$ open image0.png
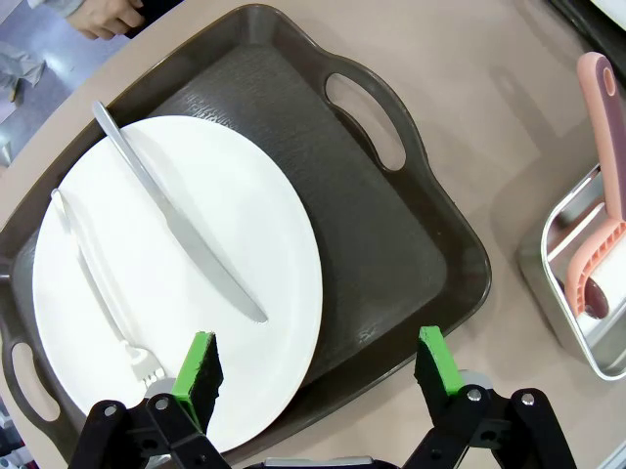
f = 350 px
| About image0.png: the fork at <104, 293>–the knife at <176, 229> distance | 8.3 cm |
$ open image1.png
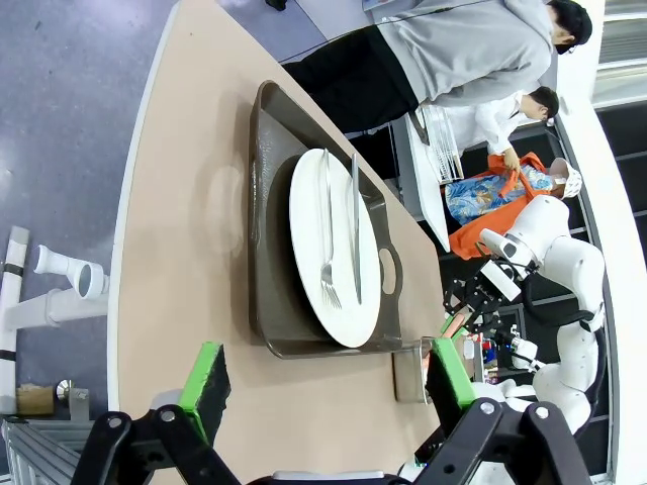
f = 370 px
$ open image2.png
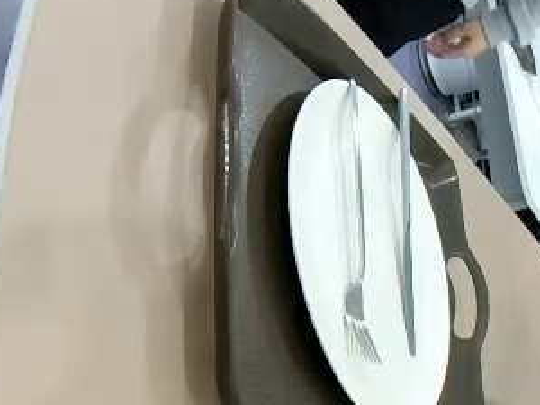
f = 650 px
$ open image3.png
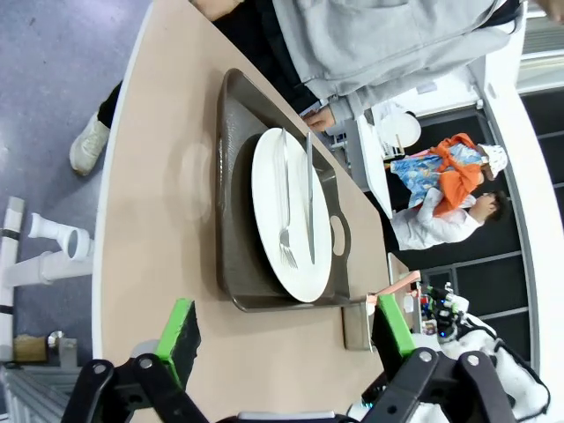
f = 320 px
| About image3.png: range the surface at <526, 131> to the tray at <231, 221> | 519.2 cm |
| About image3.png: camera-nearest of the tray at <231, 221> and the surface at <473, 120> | The tray at <231, 221> |
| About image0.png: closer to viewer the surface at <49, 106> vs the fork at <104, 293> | The fork at <104, 293> |
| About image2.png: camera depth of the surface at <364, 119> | 49.0 cm |
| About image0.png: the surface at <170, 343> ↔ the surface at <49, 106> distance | 181.1 cm |
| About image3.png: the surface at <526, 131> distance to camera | 369.8 cm |
